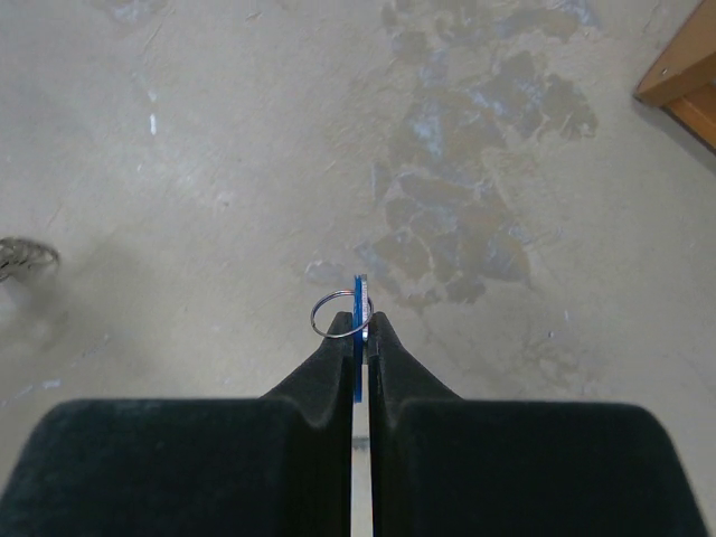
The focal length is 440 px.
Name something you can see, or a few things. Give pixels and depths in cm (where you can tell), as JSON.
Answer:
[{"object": "smaller ring", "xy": [333, 294]}, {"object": "blue-headed key", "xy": [360, 294], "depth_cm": 12.9}]

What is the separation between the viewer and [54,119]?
0.707ft

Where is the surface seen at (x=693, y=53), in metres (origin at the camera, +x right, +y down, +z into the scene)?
(0.144, -0.097, 0.191)

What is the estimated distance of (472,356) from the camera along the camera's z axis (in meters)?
0.23

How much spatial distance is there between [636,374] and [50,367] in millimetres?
305

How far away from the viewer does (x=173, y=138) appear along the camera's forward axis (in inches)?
8.61

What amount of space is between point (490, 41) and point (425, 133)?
0.193ft

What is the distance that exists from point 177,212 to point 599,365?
23.4 centimetres

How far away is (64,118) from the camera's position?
216 millimetres

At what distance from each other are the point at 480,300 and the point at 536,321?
3.2cm

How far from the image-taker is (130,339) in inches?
8.70

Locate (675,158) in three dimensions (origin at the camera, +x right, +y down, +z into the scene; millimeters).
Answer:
(165, -62, 231)

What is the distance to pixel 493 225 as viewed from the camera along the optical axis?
228mm

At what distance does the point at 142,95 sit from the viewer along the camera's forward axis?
0.22 m

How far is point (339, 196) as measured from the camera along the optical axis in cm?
22.4
